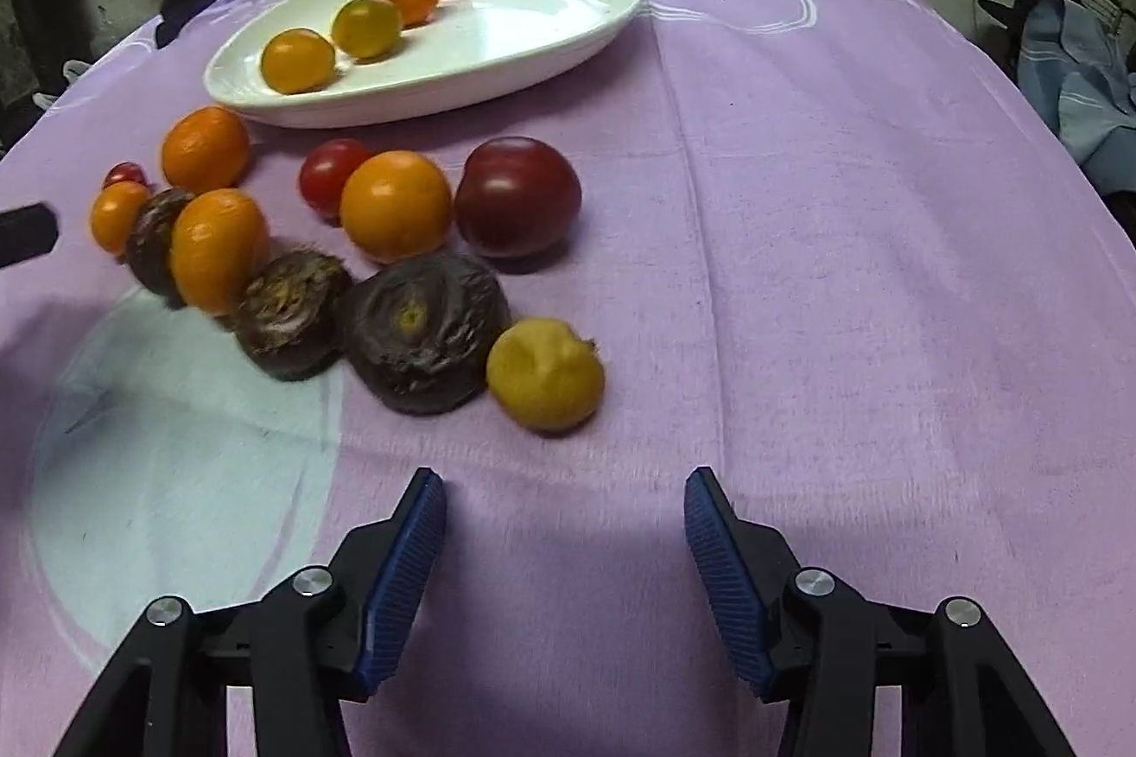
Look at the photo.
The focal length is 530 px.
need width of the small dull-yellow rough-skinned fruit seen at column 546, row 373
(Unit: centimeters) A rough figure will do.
3 cm
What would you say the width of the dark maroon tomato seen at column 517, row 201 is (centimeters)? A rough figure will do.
4 cm
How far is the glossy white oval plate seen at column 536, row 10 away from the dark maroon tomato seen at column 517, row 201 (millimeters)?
210 mm
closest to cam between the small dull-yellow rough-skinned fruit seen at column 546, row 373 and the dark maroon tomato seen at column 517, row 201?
the small dull-yellow rough-skinned fruit
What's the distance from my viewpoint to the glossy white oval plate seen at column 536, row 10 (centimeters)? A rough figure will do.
28 cm
